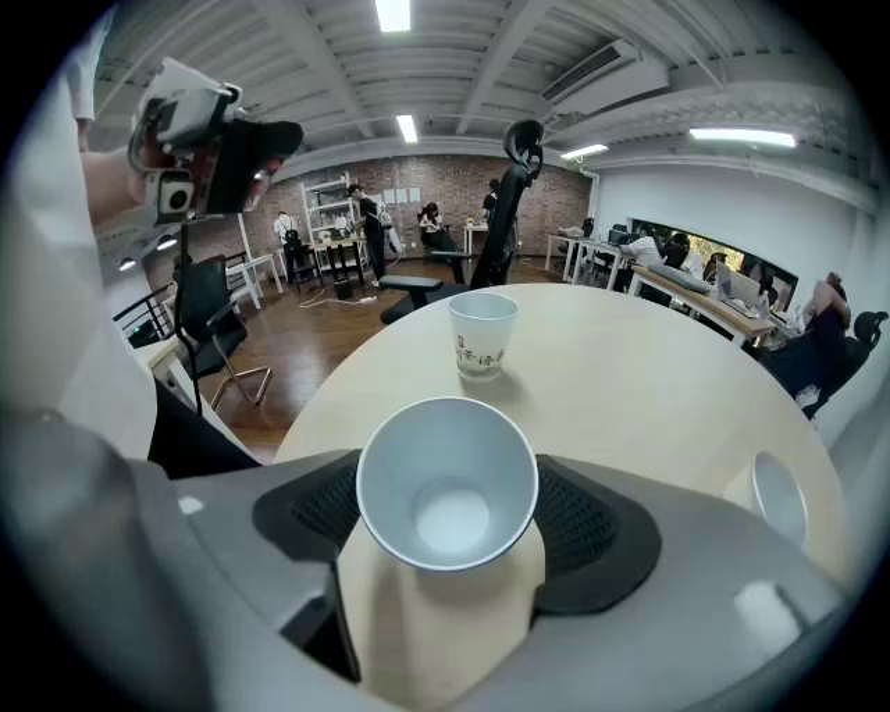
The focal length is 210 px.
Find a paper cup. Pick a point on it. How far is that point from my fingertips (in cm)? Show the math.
Where the fingertips would meet: at (434, 451), depth ~ 10.7 cm
Paper cup: at (480, 308), depth ~ 24.4 cm
Ahead = object depth - fingertip depth = 24.4 - 10.7 = 13.7 cm
Right of the fingertips ~ 4.7 cm
Down from the fingertips ~ -10.7 cm
Straight-line distance = sqrt(ahead**2 + right**2 + down**2) = sqrt(13.7**2 + 4.7**2 + (-10.7)**2) = 18.0 cm
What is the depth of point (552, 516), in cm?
6.9
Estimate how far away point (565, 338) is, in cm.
32.0
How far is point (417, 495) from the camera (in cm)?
10.9
